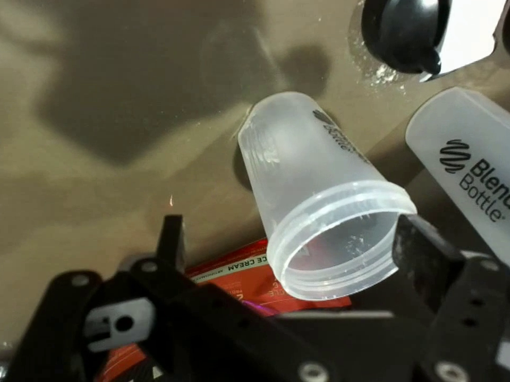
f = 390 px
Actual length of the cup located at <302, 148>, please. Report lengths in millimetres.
147mm.
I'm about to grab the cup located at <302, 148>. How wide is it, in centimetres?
7.7cm.
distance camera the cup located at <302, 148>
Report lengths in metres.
0.246m.
